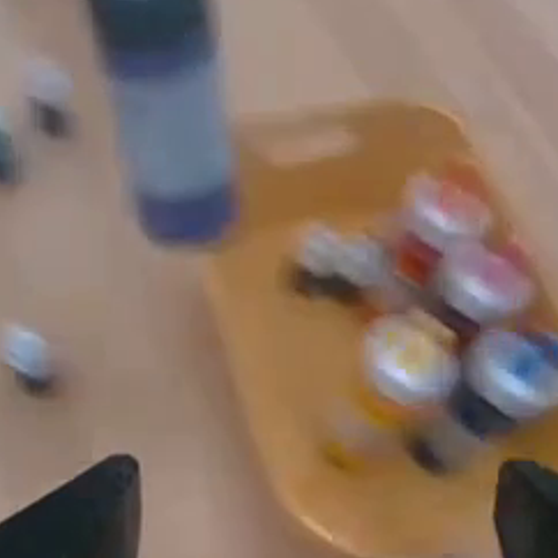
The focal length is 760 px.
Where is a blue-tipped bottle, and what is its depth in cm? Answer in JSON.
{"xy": [148, 44], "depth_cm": 20.1}
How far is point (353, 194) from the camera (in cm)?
40.8
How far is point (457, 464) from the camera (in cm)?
35.3
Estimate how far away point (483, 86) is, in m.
0.48
